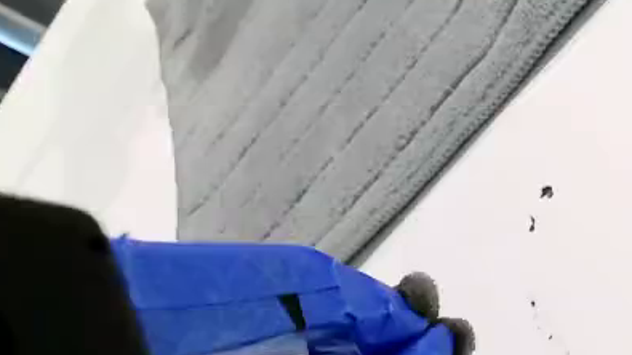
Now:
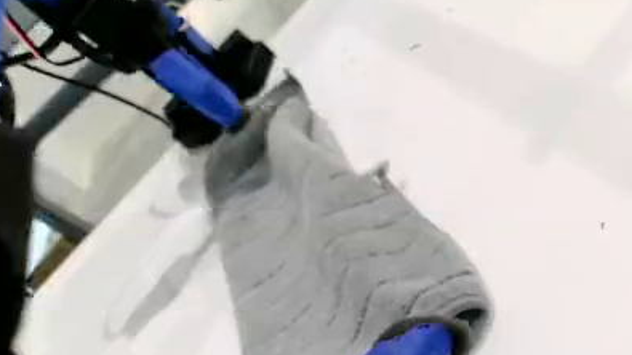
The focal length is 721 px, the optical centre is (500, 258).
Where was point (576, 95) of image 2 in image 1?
out of view
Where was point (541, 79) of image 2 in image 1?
out of view
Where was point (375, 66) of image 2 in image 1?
out of view
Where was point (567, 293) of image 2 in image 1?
[628, 15]
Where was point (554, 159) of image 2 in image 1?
out of view
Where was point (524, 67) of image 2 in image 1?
out of view
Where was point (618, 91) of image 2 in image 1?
out of view
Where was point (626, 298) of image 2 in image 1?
out of view
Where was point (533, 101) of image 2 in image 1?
out of view
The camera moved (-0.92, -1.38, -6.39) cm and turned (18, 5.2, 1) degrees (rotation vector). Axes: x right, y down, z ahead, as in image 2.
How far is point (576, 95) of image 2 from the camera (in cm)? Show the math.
Same point in image 1: out of view, so can't triangulate
Depth ≈ 30.5 cm
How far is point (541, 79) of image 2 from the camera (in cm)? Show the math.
Same point in image 1: out of view, so can't triangulate
Depth ≈ 32.8 cm
